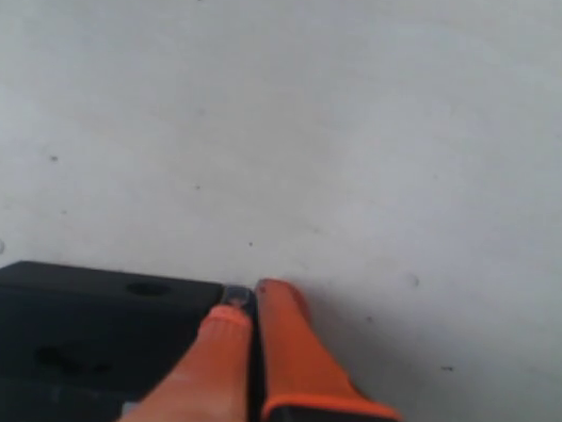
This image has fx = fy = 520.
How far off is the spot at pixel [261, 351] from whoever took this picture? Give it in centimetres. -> about 10 cm
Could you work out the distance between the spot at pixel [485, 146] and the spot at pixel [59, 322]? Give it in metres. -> about 0.10 m
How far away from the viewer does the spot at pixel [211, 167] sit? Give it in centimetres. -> about 13 cm
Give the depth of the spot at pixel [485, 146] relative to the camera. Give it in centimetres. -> about 12 cm
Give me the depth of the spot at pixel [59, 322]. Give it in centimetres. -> about 11 cm
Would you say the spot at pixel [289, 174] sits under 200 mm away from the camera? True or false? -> true
